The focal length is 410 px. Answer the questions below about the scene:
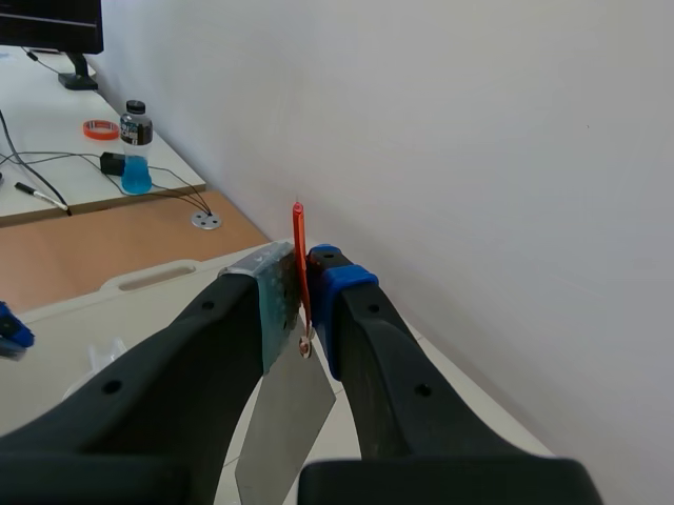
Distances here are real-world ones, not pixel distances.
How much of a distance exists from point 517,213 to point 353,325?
572 mm

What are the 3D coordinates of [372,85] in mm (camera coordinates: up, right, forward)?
(283, 50, 706)

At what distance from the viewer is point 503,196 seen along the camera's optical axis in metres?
0.60

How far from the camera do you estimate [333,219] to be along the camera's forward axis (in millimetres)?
861

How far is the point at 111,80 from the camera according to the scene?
142.0 cm

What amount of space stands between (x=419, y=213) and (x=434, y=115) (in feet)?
0.54

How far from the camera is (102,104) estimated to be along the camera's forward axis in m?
1.33

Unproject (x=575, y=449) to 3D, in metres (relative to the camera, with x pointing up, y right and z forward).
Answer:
(-0.310, 0.359, 0.629)

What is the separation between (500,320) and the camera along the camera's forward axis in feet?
2.17

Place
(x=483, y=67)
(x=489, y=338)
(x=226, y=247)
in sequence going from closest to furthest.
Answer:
1. (x=483, y=67)
2. (x=489, y=338)
3. (x=226, y=247)

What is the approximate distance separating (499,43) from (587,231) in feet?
0.91

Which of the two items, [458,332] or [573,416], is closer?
[573,416]

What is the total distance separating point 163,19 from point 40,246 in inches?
27.10

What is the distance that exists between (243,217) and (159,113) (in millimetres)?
483

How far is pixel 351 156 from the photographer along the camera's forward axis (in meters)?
0.78

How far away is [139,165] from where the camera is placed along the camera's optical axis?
1006 mm

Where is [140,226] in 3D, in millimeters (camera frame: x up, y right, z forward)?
(54, -464, 939)

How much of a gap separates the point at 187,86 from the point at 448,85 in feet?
2.55

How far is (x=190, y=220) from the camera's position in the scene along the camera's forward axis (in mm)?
1005

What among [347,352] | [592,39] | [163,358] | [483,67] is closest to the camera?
[163,358]

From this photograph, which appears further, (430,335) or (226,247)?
(226,247)

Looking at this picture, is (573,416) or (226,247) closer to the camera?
(573,416)

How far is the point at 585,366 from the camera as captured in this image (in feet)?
1.92
